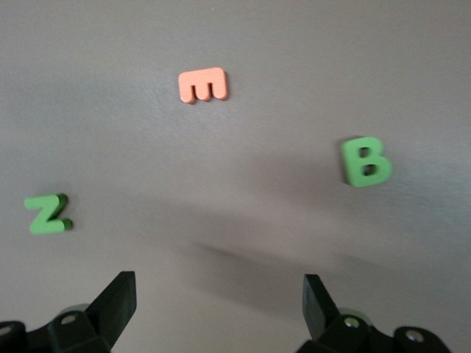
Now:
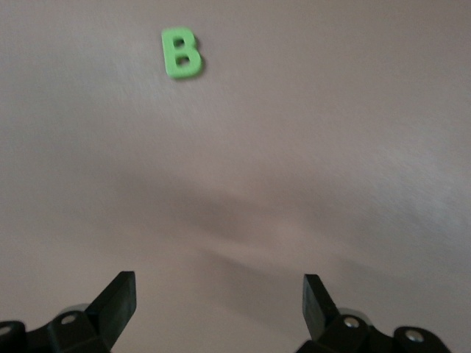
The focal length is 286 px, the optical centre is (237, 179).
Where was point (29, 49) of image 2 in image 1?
[194, 171]
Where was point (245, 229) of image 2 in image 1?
[445, 334]
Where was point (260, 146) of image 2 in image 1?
[456, 246]
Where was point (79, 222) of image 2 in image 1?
[255, 336]
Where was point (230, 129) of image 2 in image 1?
[420, 231]
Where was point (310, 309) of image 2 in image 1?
on the gripper
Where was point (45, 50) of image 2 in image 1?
[210, 170]
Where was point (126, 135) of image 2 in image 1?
[302, 247]
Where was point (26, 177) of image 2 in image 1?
[195, 295]
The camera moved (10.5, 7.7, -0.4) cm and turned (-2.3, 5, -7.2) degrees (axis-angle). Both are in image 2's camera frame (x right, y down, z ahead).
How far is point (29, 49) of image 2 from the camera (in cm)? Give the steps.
In image 1: (194, 171)
Lens distortion: small
Without the rotation = (194, 171) rotated by (2.3, -5, 7.2) degrees = (170, 152)
Parallax in x = 170 - 29 = 141 px
Pixels from centre = 170 - 237 = -67 px
Depth = (focal length · move right - pixels from centre · move ahead) / parallax = (286 · 10.5 - (-67) · (-0.4)) / 141 = (3003 - 26.8) / 141 = 2976.2 / 141 = 21.1 cm
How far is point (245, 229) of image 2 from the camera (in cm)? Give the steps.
In image 1: (445, 334)
Lens distortion: small
Without the rotation = (445, 334) rotated by (2.3, -5, 7.2) degrees = (387, 333)
Parallax in x = 387 - 245 = 142 px
Pixels from centre = 387 - 237 = 150 px
Depth = (focal length · move right - pixels from centre · move ahead) / parallax = (286 · 10.5 - 150 · (-0.4)) / 142 = (3003 - (-60)) / 142 = 3063 / 142 = 21.6 cm
